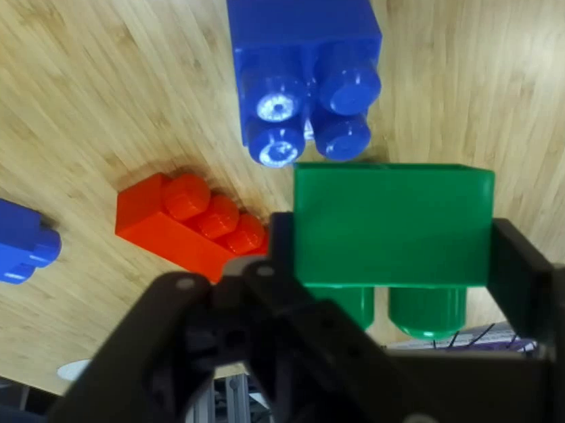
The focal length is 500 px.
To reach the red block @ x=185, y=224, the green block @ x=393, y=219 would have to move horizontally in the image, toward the left.
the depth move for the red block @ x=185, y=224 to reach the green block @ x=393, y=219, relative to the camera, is closer
